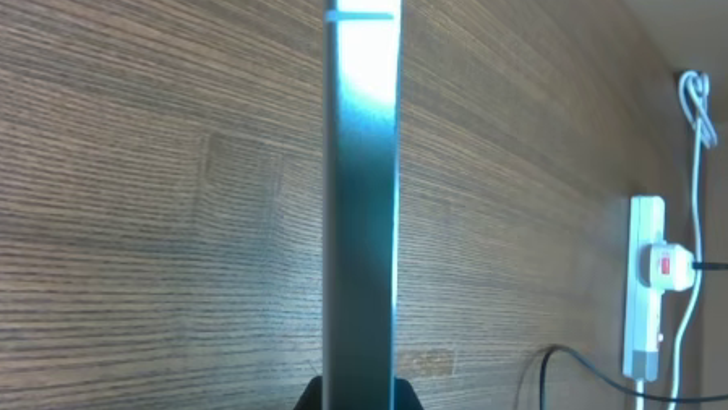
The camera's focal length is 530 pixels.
- pixel (483, 36) depth (from camera) (mm): 365
- pixel (68, 248) z-depth (mm): 169
- measured depth of pixel (569, 89) (mm): 473
- less depth (pixel (341, 253) vs pixel (12, 136)): pixel (341, 253)
- farthest of pixel (141, 153) and pixel (432, 334): pixel (432, 334)
- distance between pixel (12, 136) and pixel (483, 36) (mm): 296
